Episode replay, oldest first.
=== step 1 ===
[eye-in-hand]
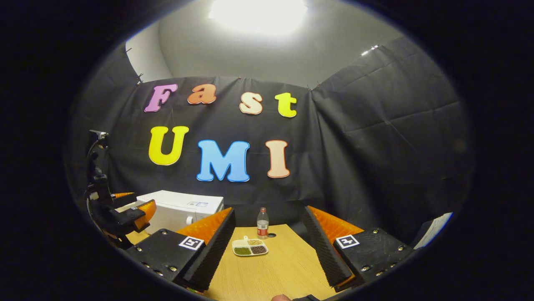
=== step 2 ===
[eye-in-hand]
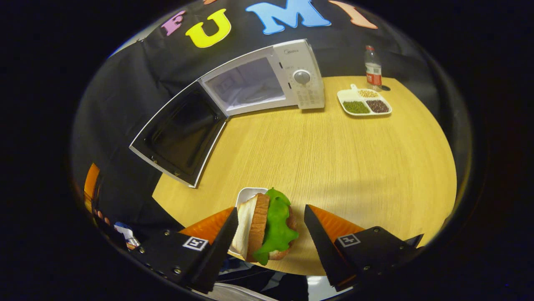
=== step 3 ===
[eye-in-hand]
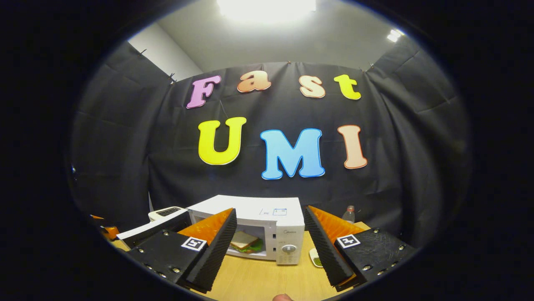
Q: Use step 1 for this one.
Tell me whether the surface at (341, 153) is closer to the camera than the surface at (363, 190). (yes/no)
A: No.
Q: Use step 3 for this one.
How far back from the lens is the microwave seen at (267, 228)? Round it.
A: Approximately 34 cm.
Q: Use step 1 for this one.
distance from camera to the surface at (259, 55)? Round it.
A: Approximately 153 cm.
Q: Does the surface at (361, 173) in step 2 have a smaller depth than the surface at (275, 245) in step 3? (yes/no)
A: Yes.
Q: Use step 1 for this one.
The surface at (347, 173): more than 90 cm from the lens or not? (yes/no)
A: No.
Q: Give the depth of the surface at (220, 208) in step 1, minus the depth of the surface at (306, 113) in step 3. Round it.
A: -16 cm.
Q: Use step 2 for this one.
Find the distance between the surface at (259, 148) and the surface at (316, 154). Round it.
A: Approximately 15 cm.
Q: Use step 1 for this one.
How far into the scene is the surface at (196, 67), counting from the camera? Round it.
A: Approximately 157 cm.
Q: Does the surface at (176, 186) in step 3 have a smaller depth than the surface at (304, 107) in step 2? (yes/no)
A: No.
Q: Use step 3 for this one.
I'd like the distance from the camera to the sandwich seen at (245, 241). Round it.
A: Approximately 41 cm.
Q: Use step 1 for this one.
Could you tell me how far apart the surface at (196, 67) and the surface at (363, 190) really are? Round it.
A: Approximately 276 cm.
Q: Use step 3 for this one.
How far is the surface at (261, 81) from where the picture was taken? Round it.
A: Approximately 82 cm.
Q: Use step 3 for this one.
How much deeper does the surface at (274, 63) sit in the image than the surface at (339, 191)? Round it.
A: Approximately 23 cm.
